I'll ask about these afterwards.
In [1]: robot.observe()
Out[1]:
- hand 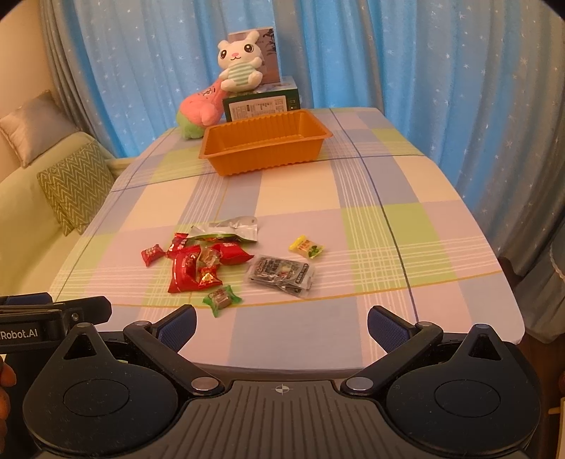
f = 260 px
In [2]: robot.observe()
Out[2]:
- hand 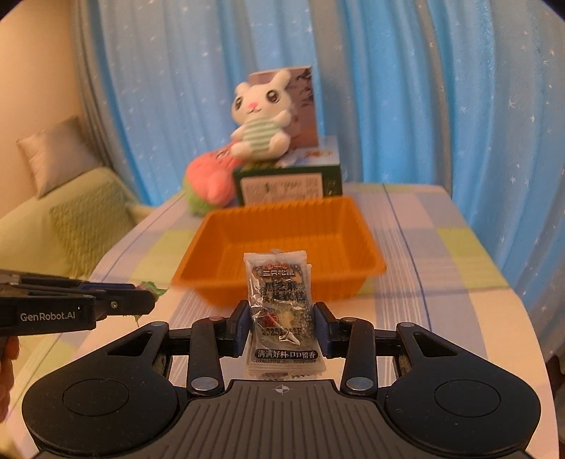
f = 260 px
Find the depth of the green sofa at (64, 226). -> In this image, the depth of the green sofa at (64, 226) is roughly 36.7 inches.
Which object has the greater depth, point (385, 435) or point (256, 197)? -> For point (385, 435) versus point (256, 197), the deeper object is point (256, 197).
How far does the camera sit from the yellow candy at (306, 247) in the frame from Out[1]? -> The estimated depth of the yellow candy at (306, 247) in the frame from Out[1] from the camera is 14.6 inches.
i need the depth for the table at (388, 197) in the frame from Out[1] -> Looking through the camera, the table at (388, 197) in the frame from Out[1] is about 17.7 inches away.
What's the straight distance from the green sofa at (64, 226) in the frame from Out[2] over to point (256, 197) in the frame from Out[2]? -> A straight line from the green sofa at (64, 226) in the frame from Out[2] to point (256, 197) in the frame from Out[2] would be 42.1 inches long.
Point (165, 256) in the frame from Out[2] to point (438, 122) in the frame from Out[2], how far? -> Taking depth into account, point (165, 256) in the frame from Out[2] and point (438, 122) in the frame from Out[2] are 28.3 inches apart.
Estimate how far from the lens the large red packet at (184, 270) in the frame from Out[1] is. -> The picture puts the large red packet at (184, 270) in the frame from Out[1] at a depth of 13.5 inches.
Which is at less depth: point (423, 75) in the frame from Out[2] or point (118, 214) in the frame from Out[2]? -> Of point (118, 214) in the frame from Out[2] and point (423, 75) in the frame from Out[2], the one nearer the lens is point (423, 75) in the frame from Out[2].
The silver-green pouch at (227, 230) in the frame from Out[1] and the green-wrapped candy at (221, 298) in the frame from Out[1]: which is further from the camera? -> Ranking the silver-green pouch at (227, 230) in the frame from Out[1] and the green-wrapped candy at (221, 298) in the frame from Out[1] by depth, the farther comes out as the silver-green pouch.
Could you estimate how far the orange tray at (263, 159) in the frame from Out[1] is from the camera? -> Seen from the camera, the orange tray at (263, 159) in the frame from Out[1] lies at a depth of 20.9 inches.
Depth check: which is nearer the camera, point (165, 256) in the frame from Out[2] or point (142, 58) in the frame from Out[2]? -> Of point (142, 58) in the frame from Out[2] and point (165, 256) in the frame from Out[2], the one nearer the lens is point (165, 256) in the frame from Out[2].
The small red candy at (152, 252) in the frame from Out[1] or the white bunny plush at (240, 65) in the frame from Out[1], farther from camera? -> As for the small red candy at (152, 252) in the frame from Out[1] and the white bunny plush at (240, 65) in the frame from Out[1], the farther away is the white bunny plush.
